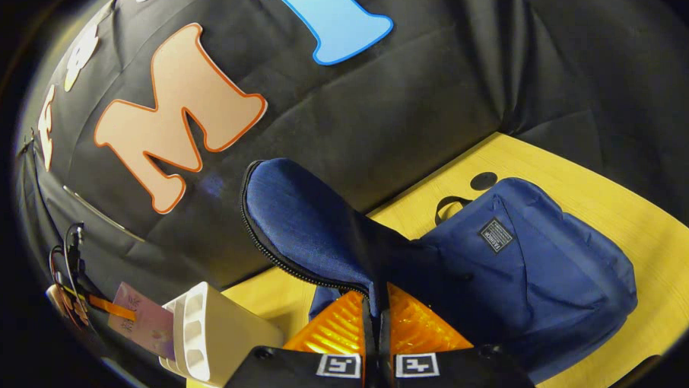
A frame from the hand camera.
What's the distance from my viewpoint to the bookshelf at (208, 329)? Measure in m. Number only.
0.27

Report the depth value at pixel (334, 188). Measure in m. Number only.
0.53

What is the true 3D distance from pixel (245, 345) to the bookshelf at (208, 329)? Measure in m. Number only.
0.08

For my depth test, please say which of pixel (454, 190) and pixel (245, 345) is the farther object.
pixel (454, 190)

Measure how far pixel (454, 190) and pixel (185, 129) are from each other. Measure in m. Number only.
0.58

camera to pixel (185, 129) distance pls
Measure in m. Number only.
0.40

